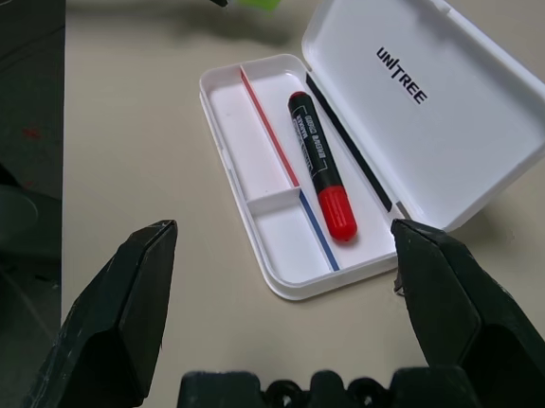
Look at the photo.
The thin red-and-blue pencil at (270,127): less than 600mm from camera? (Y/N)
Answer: Y
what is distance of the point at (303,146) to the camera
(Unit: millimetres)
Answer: 252mm
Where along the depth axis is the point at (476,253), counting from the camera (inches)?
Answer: 8.7in
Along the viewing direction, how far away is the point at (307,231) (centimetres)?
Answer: 22.1cm
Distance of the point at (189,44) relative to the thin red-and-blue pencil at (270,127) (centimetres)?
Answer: 14.4cm
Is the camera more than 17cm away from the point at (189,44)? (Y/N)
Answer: Y
